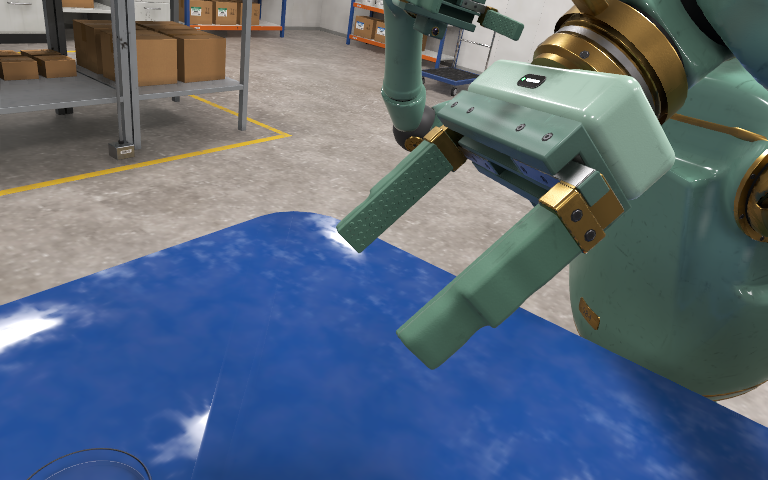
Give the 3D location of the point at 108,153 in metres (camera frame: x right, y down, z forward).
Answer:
(-1.461, -0.459, 2.861)

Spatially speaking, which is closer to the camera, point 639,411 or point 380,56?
point 639,411

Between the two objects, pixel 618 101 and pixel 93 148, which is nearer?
pixel 618 101

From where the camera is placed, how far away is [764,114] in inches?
21.05

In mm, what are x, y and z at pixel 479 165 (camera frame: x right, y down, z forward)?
(54, -42, 306)

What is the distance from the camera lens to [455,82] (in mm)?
5448

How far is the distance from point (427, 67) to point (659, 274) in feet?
21.748

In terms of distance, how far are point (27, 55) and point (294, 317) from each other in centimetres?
311.0

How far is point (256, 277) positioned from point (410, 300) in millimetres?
191

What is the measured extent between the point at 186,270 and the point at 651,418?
53.8 centimetres

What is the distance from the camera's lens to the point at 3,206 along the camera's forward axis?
221.3 centimetres

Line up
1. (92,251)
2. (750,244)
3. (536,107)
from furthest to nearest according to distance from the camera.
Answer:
(92,251)
(750,244)
(536,107)

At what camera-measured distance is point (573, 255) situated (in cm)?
20.2

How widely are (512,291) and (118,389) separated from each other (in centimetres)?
40.3

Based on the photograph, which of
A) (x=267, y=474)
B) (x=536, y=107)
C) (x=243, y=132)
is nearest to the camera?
(x=536, y=107)

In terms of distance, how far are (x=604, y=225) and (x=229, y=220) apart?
2.354 meters

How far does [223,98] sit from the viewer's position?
4.136 m

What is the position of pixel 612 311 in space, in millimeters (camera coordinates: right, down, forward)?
(328, 103, 776)

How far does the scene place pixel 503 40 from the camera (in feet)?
22.036

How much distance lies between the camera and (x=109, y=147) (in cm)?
280.6

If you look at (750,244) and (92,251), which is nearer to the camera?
(750,244)

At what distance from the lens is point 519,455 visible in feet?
1.566

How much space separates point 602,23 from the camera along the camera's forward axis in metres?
0.232
